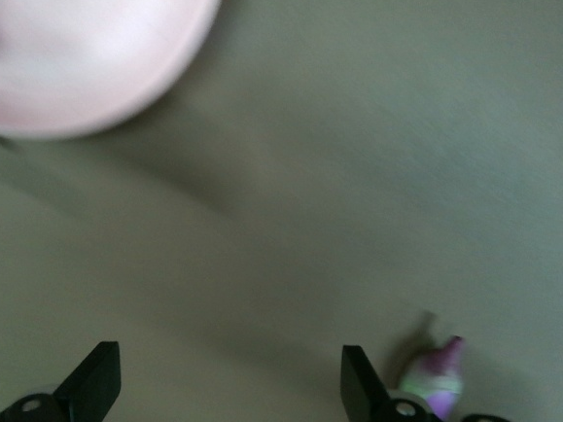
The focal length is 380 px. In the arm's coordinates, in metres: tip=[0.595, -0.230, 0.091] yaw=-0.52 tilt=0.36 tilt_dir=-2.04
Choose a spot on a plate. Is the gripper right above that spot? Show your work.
Plate: at (43, 61)
Spot straight below the gripper: (236, 254)
Error right in the image ~ -0.092 m
Error up in the image ~ 0.120 m
Image right, in the arm's axes = (cos(yaw), sin(yaw)) = (cos(-0.52), sin(-0.52)) = (0.868, -0.497)
Image up, in the arm's axes = (-sin(yaw), cos(yaw)) = (0.497, 0.868)
Move = error right * image right + error up * image up = -0.092 * (0.868, -0.497) + 0.120 * (0.497, 0.868) = (-0.020, 0.150) m
New position = tip + move = (0.595, -0.230) + (-0.020, 0.150) = (0.575, -0.080) m
Distance to move = sqrt((-0.020)**2 + 0.150**2) = 0.151 m
Lined up (within 0.02 m)? 0.151 >= 0.02, so no
